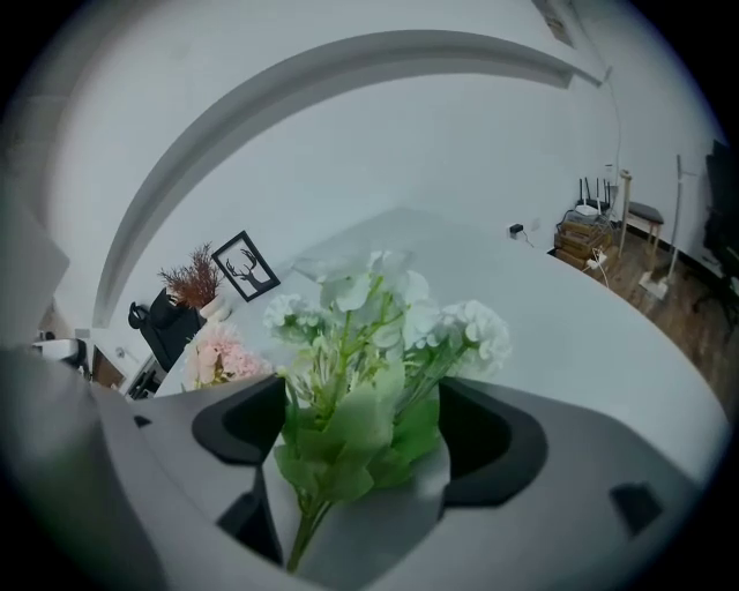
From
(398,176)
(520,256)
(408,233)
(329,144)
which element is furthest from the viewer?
(398,176)

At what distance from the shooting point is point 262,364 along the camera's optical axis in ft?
0.58

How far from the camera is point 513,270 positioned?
17.7 cm

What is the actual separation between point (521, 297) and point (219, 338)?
0.33 m

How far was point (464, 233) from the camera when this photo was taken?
297 millimetres

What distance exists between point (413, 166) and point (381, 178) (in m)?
0.16

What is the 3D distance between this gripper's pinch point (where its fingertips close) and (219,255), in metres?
0.60

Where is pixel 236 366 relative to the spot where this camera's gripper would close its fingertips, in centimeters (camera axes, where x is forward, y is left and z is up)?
(4.6, 12.5, -2.2)

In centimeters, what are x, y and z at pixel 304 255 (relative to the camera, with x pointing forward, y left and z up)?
(68.3, 23.8, 16.2)

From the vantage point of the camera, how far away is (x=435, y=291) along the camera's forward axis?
20.9 cm

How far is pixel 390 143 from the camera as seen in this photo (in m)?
0.61

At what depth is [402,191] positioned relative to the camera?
2.334 feet

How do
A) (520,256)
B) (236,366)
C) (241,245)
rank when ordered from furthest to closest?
(241,245) → (520,256) → (236,366)

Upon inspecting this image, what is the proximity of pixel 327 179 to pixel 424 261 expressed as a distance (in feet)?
2.07

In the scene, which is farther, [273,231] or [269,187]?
[273,231]

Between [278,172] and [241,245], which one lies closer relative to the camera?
[241,245]

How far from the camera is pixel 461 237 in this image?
29.2 centimetres

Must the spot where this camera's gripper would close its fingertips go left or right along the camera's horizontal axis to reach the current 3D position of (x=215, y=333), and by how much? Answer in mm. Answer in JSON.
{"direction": "left", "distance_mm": 158}

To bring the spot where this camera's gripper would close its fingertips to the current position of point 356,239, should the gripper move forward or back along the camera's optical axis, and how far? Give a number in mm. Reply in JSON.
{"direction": "forward", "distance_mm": 441}

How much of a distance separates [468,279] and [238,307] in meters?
0.68

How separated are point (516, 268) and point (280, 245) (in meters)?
0.85

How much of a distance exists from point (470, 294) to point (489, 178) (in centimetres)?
97.8

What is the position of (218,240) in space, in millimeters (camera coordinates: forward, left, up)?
(702, 713, 272)

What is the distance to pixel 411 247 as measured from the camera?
1.116 feet

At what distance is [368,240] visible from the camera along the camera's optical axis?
0.49m

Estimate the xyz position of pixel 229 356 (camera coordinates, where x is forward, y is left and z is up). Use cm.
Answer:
(15.6, 14.3, -6.5)

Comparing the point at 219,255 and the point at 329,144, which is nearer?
the point at 219,255
